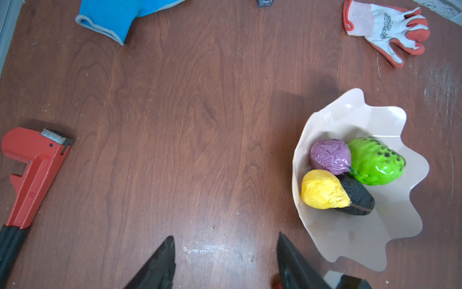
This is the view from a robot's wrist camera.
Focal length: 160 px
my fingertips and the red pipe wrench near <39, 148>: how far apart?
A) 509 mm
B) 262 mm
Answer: B
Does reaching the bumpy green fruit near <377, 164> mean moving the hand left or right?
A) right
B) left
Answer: A
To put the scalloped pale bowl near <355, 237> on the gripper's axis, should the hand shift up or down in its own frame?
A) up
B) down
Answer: B
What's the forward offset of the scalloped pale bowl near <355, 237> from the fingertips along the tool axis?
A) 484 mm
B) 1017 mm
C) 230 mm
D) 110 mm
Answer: D
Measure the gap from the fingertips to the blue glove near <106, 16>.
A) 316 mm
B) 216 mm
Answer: A
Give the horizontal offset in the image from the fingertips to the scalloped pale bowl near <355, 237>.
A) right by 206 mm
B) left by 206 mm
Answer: A
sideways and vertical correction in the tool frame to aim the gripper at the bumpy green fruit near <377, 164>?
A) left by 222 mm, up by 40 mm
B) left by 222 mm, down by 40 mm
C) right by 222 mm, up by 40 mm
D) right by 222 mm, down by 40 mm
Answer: D
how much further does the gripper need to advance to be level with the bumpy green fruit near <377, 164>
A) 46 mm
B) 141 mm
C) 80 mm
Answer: B
